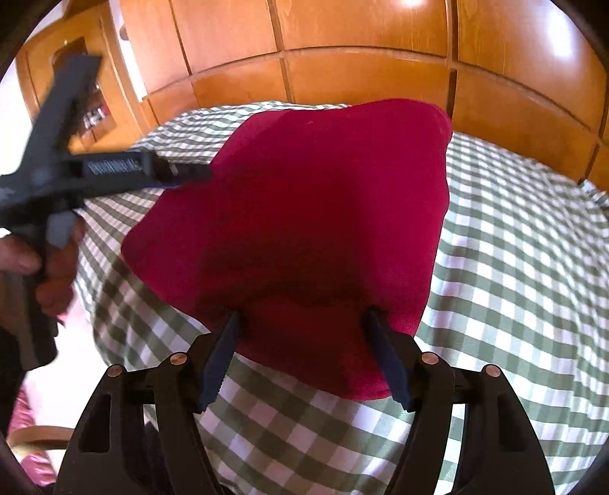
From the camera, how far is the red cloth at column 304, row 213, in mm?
The red cloth at column 304, row 213 sits 121 millimeters from the camera.
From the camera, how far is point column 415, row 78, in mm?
Point column 415, row 78 sits 335 millimeters from the camera.
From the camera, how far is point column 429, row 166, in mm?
Point column 429, row 166 sits 124 millimeters from the camera.
